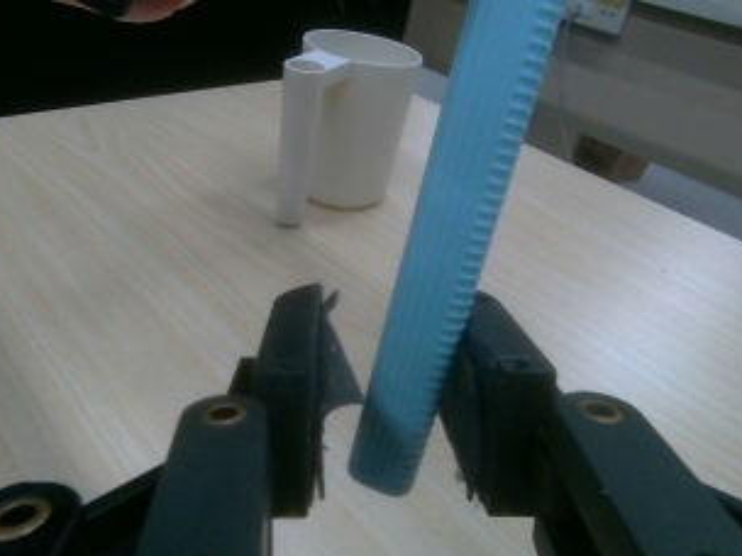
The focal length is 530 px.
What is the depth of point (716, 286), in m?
0.357
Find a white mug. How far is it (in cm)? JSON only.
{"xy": [350, 79], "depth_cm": 30.2}
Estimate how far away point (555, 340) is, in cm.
28.7
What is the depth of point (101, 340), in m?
0.239
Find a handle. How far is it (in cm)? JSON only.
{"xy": [313, 69], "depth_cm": 28.5}
